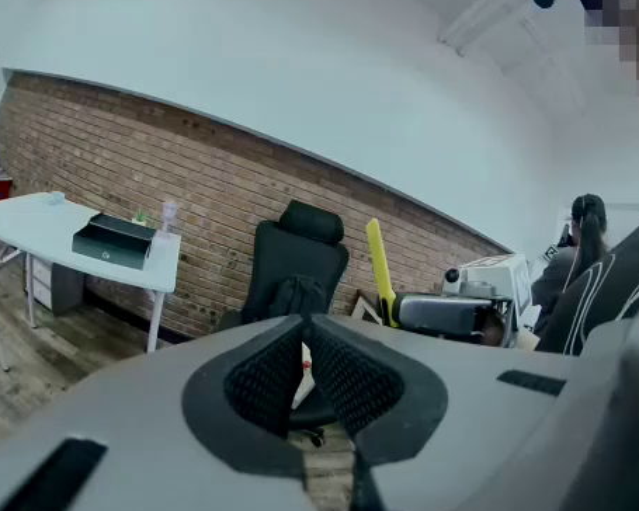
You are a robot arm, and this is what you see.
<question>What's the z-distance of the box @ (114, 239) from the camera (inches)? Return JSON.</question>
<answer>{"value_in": 21.3}</answer>
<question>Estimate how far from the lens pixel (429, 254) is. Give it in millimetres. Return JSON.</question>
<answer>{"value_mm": 1518}</answer>
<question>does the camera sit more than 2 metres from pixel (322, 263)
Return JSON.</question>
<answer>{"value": false}</answer>
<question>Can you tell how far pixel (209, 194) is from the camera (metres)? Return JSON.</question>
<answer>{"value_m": 1.058}</answer>
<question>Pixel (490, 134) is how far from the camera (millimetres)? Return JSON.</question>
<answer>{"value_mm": 1278}</answer>
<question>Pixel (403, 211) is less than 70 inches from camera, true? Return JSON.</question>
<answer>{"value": true}</answer>
